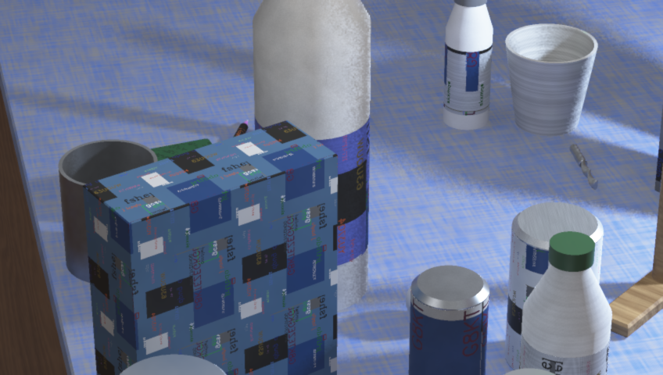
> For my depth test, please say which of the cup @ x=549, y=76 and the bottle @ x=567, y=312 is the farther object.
cup
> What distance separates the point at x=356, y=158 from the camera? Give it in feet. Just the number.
4.8
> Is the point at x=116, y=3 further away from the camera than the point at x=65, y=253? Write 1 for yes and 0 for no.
1
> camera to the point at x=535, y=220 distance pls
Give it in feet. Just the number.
4.6
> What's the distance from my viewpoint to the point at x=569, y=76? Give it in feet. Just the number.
5.7
